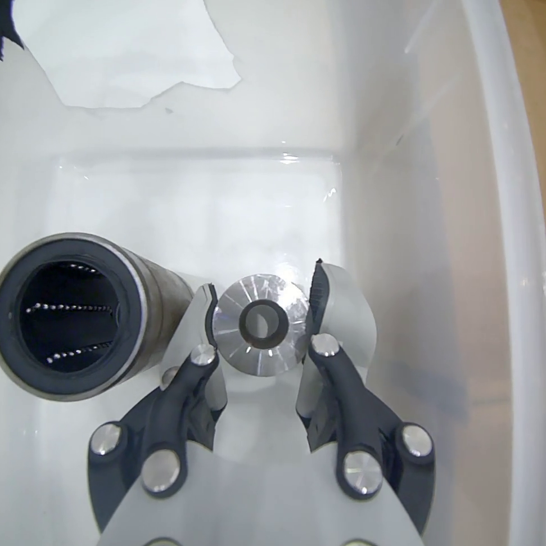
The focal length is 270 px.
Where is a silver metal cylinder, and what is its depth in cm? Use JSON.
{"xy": [82, 314], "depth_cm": 11.0}
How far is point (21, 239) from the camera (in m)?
0.141
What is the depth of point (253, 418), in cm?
14.7
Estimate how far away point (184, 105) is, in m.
0.123
